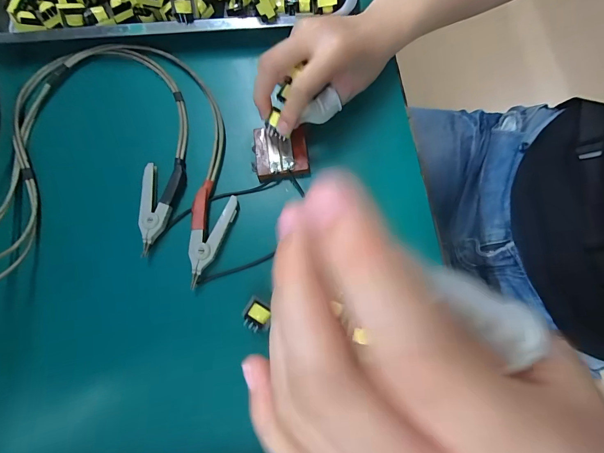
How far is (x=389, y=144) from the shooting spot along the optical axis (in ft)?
1.04

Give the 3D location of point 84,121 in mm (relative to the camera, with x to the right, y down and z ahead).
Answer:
(-224, -108, 335)

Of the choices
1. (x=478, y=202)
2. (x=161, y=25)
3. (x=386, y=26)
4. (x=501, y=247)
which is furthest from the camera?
(x=478, y=202)

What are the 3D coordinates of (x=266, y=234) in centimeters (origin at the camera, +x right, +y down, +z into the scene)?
(-3.3, 0.8, 29.9)

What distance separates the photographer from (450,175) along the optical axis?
43.8 cm

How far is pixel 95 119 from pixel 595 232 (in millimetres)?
504

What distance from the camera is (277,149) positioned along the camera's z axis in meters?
0.30

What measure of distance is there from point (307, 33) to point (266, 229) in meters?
0.16

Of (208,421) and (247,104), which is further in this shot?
(247,104)

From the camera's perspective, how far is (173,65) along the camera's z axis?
34.0 cm

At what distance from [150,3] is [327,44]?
0.670 ft

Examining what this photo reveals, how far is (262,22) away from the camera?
12.67 inches

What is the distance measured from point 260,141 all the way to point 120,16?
0.21 m

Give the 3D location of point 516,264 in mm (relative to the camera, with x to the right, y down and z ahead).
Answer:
(243, 43, 367)

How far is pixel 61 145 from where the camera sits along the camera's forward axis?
0.33 meters

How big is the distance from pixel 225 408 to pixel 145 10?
0.40 m

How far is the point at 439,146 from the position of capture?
440 millimetres

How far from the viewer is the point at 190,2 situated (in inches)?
12.40

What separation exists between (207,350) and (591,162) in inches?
17.22

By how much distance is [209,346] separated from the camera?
0.35 m

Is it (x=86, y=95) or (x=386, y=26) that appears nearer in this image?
(x=386, y=26)

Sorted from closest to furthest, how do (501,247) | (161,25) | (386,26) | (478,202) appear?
(386,26) → (161,25) → (501,247) → (478,202)

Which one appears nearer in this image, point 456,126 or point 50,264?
point 50,264
